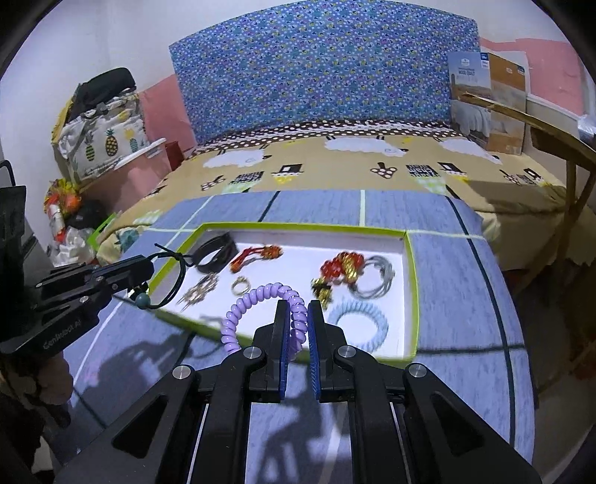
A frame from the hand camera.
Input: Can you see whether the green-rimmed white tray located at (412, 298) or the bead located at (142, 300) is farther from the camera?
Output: green-rimmed white tray
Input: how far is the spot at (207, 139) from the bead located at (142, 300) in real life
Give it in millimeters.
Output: 1516
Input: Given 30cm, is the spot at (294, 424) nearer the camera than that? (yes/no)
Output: yes
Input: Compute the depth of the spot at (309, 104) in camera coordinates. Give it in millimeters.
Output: 1142
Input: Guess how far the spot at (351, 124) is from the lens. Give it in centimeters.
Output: 112
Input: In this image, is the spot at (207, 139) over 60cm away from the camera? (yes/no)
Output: yes
